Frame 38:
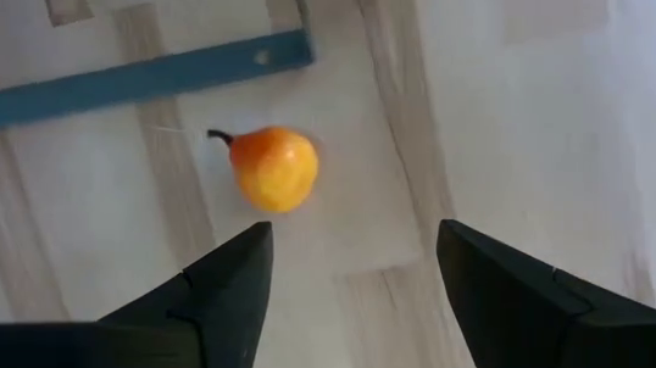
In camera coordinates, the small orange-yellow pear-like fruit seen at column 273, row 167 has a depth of 13.7 cm.
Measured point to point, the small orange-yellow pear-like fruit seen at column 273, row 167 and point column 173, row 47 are 7.1 cm apart.
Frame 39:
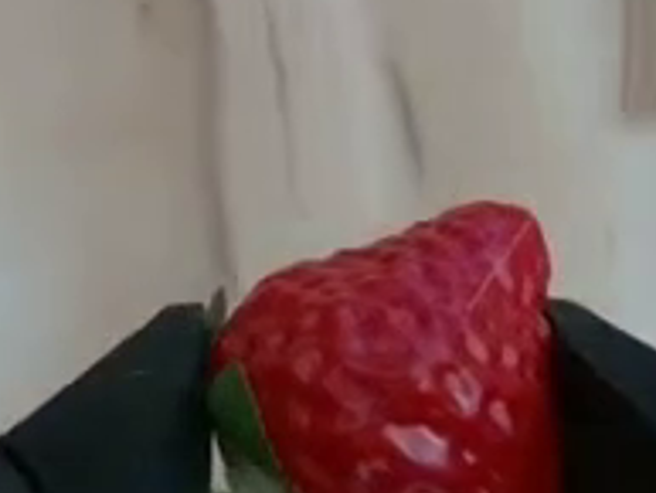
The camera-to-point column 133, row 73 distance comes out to 21.8 cm.
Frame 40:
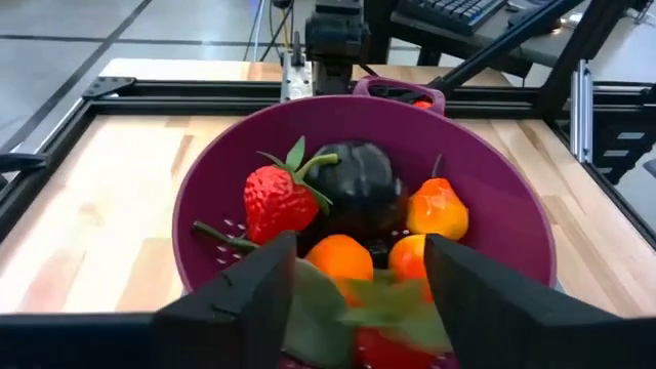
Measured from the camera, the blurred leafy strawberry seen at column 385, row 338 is 12.3 cm away.
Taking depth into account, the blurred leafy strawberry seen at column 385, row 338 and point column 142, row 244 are 32.9 cm apart.
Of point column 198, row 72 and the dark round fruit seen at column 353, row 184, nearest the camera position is the dark round fruit seen at column 353, row 184.
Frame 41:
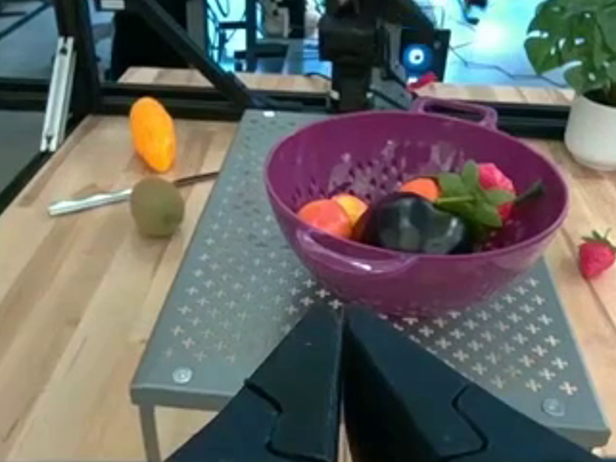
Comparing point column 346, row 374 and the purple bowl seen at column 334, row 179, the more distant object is the purple bowl seen at column 334, row 179.
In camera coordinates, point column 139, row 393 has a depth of 28.4 cm.
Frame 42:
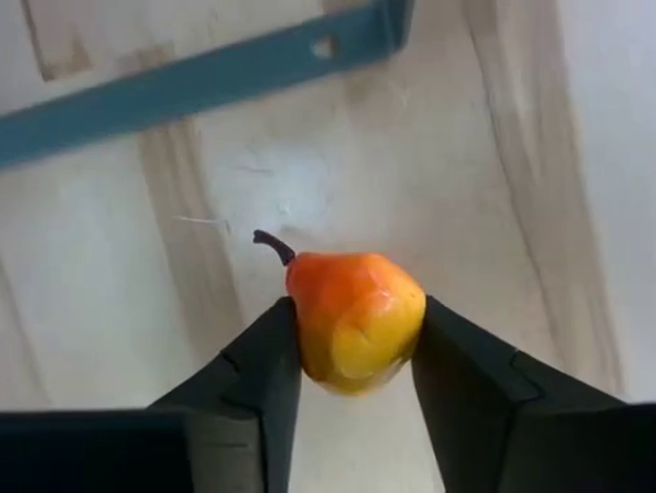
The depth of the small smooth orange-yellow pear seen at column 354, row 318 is 9.1 cm.
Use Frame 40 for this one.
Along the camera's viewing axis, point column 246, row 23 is 297.7 cm out.
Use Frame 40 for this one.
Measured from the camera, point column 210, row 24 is 290.5 cm away.
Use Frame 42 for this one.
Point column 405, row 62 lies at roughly 12.0 cm from the camera.
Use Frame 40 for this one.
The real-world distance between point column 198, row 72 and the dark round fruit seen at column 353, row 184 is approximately 55.1 cm.
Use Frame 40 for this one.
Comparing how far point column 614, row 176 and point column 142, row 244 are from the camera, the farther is point column 614, row 176.
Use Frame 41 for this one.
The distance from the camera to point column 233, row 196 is 42.6 cm.
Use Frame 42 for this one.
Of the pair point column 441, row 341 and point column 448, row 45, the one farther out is point column 448, row 45.
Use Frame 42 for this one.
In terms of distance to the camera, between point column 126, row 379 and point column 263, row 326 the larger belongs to point column 126, row 379.
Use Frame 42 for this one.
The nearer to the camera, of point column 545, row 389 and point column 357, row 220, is point column 545, row 389.
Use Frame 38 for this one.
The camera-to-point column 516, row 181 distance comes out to 16.4 cm.
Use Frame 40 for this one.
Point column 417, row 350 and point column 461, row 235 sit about 7.5 cm from each other.
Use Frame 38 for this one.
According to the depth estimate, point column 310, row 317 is 17.2 cm from the camera.
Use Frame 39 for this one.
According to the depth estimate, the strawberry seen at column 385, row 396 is 9.0 cm from the camera.
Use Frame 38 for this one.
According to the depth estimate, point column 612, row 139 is 16.1 cm from the camera.
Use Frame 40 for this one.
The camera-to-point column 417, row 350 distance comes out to 11.8 cm.
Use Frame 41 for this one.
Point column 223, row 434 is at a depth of 6.3 cm.
